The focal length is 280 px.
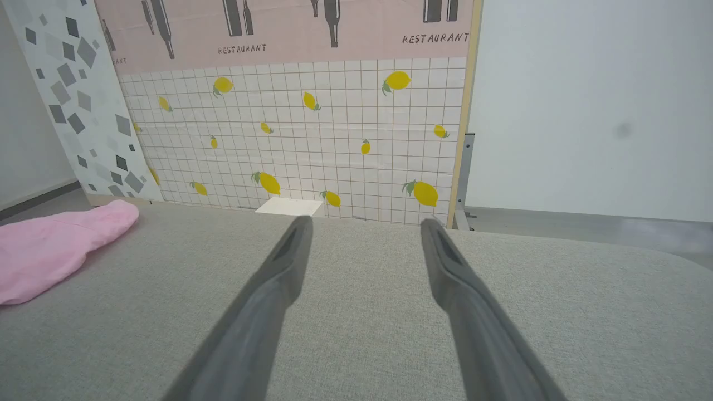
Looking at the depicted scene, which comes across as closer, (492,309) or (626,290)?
(492,309)

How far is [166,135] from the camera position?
110.7 centimetres

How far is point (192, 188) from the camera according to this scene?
1203 mm

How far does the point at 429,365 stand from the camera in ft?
0.751

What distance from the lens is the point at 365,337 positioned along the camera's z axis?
0.838ft

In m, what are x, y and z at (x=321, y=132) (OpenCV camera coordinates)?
(-0.109, -0.226, 0.935)

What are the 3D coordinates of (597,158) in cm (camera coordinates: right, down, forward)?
(81.1, -13.4, 89.0)

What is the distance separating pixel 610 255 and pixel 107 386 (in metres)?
0.576

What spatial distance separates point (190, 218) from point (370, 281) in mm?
371

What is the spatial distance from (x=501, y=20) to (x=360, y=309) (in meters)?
0.933

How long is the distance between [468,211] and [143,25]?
1.358m

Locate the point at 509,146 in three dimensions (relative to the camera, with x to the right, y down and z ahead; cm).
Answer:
(54.0, -18.1, 95.0)

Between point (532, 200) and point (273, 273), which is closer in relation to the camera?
point (273, 273)

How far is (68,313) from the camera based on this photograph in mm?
295

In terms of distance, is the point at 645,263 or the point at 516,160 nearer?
the point at 645,263

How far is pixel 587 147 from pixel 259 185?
46.14 inches

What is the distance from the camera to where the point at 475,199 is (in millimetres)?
1064

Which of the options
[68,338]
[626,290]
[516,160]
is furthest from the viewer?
[516,160]

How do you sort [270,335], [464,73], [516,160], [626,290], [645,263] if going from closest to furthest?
[270,335], [626,290], [645,263], [464,73], [516,160]

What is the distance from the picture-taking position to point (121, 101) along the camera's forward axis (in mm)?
1082

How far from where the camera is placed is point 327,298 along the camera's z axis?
30.0cm

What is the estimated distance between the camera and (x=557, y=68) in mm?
816

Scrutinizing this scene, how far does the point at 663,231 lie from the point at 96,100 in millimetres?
2258
